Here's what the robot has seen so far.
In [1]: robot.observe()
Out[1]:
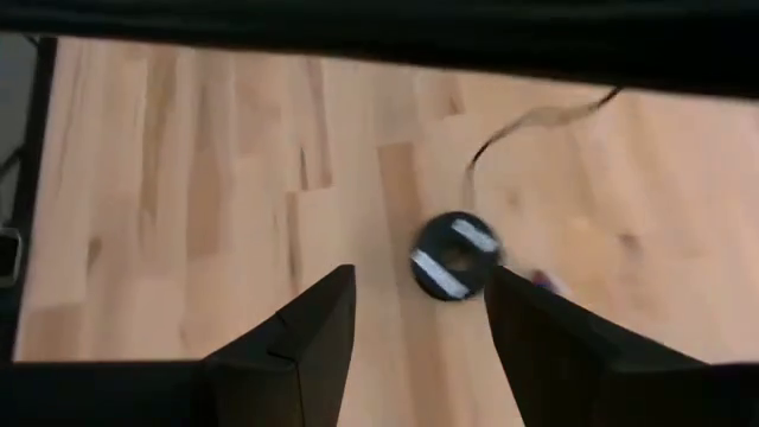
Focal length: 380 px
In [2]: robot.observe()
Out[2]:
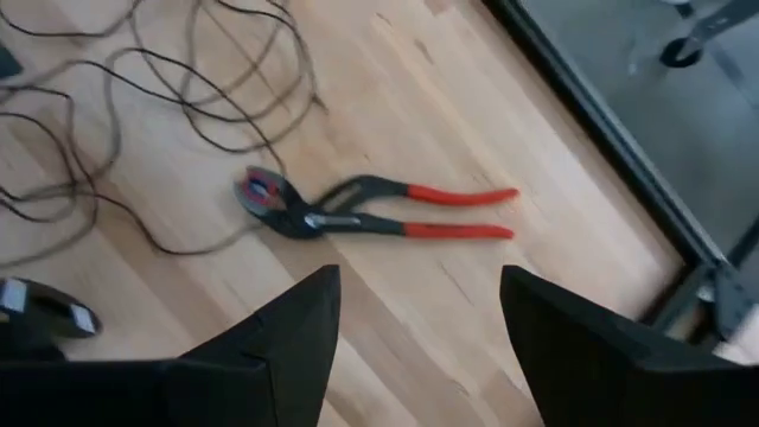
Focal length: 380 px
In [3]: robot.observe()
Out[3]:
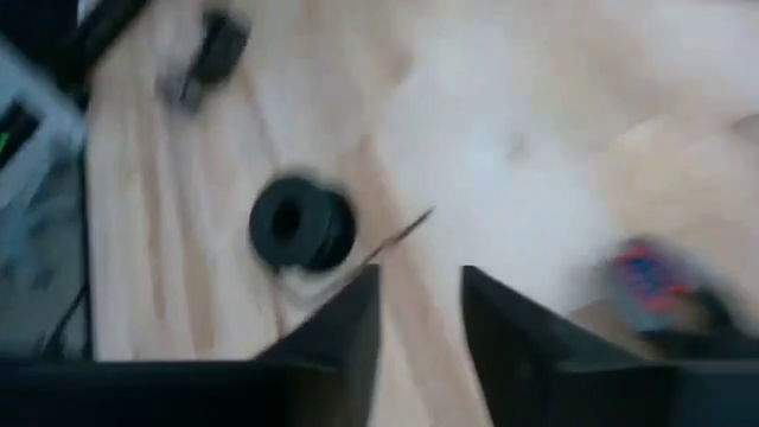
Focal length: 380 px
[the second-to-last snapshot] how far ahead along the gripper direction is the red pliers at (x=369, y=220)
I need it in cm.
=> 20.9 cm.
